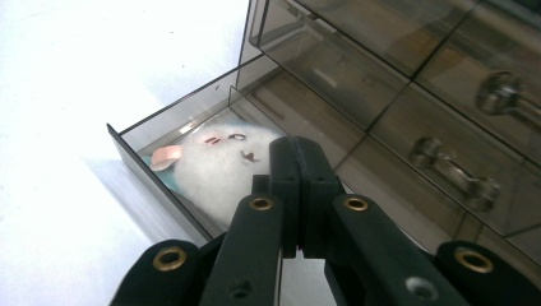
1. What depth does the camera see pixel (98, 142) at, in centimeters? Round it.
14 centimeters.
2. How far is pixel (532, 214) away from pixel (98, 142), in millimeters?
191 millimeters.
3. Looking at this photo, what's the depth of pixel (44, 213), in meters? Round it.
0.12 meters.
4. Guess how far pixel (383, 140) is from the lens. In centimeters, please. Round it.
13 centimeters.
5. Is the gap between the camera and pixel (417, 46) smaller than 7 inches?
Yep.
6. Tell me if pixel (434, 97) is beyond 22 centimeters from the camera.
Nope.
